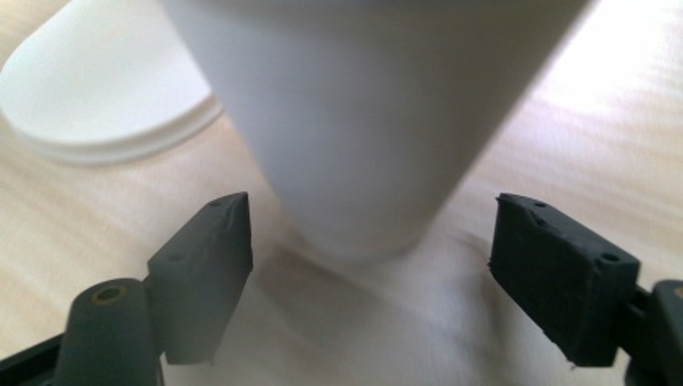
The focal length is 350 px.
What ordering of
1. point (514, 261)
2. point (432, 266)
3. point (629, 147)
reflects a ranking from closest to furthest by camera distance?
point (514, 261), point (432, 266), point (629, 147)

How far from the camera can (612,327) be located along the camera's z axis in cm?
6.2

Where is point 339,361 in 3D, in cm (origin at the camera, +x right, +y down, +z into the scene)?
(0.0, 4.6, 9.6)

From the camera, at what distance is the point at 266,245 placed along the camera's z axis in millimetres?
116

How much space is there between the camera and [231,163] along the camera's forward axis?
5.30 inches

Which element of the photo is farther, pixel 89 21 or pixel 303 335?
pixel 89 21

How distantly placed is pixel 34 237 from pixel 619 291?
16.3 centimetres

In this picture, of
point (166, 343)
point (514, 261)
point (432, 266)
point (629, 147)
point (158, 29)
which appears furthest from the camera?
point (158, 29)

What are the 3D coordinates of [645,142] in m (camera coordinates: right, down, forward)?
(0.117, -0.020, 0.133)

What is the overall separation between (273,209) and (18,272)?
0.082 m

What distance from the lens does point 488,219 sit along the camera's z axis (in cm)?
12.0

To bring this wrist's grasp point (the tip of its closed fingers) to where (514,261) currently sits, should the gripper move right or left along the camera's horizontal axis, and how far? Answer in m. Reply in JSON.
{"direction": "right", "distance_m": 0.033}

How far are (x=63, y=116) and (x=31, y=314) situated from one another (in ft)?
0.250

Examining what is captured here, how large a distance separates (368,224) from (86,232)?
9.6 centimetres

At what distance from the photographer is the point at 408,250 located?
11.4cm

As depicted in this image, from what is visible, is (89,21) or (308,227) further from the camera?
(89,21)

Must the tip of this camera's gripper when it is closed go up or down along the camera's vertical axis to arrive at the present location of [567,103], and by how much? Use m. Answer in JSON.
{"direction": "up", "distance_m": 0.046}

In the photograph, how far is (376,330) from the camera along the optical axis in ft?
0.331

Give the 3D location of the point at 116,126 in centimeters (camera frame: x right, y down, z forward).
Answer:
(-8.6, -2.6, 13.4)

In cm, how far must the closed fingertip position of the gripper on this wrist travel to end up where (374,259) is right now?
1.3

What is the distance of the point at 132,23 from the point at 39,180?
0.087 m

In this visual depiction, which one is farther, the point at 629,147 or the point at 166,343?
the point at 629,147

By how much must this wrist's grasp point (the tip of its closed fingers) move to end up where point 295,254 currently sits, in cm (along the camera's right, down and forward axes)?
(-2.3, 1.2, 0.1)

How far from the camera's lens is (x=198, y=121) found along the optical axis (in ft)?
0.467

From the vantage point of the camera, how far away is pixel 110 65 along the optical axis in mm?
152

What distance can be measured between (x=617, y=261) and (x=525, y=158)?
0.079 m

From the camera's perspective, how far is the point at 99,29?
16.6 centimetres
